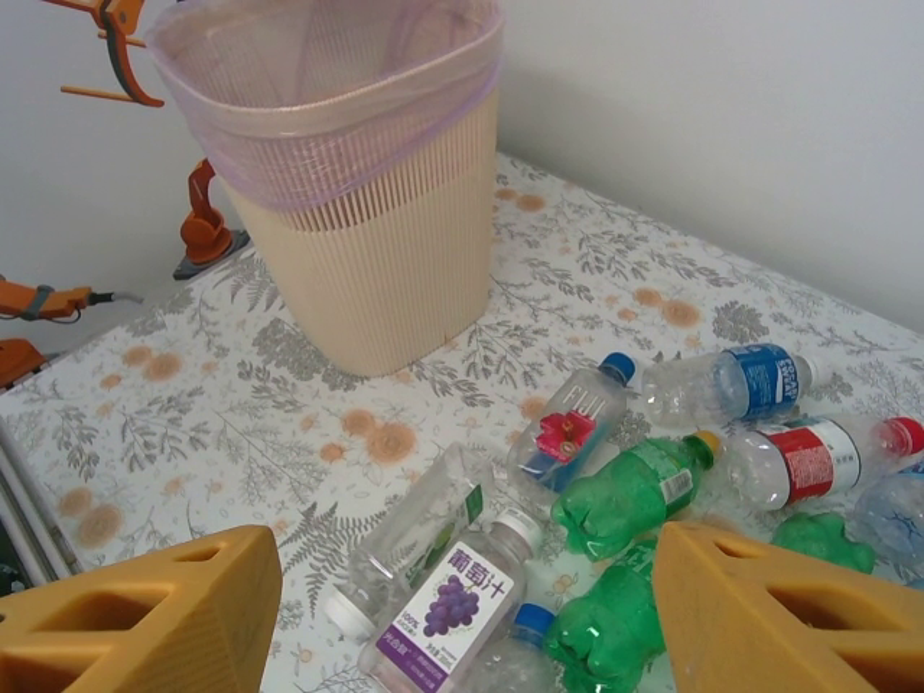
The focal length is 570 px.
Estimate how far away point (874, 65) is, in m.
0.519
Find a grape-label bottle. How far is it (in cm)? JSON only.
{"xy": [425, 650], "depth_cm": 37.9}
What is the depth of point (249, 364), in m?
0.615
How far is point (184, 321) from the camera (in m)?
0.667
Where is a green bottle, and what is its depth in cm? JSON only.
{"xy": [650, 482], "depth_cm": 42.8}
